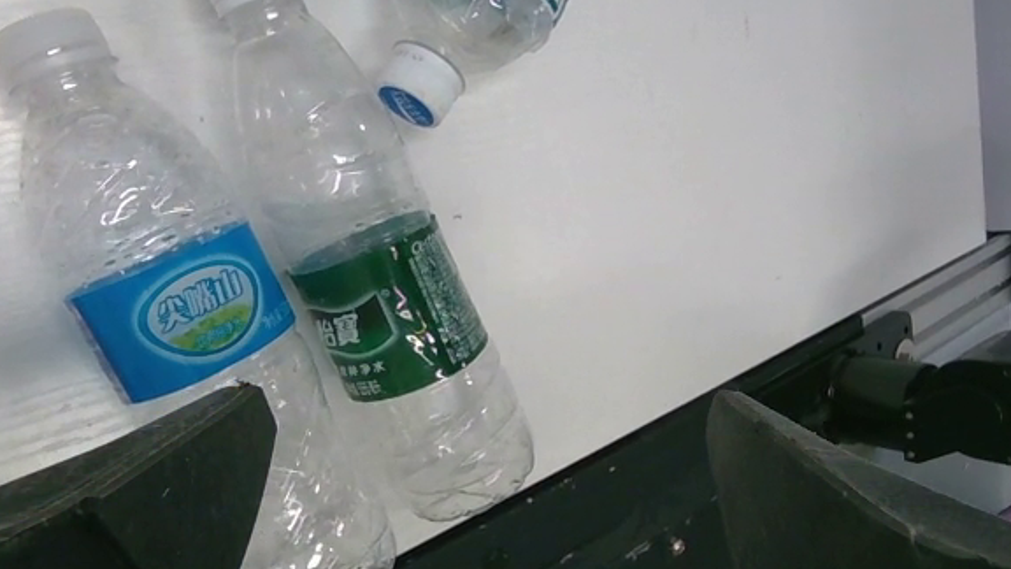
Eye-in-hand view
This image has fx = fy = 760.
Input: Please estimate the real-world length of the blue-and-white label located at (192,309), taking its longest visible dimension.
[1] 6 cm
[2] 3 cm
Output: [1] 6 cm
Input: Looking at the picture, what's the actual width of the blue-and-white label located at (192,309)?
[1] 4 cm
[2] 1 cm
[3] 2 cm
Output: [1] 4 cm
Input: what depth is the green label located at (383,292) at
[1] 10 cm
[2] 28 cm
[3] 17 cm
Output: [2] 28 cm
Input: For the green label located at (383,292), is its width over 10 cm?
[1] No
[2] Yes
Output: [1] No
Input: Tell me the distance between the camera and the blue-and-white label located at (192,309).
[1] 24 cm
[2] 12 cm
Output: [1] 24 cm
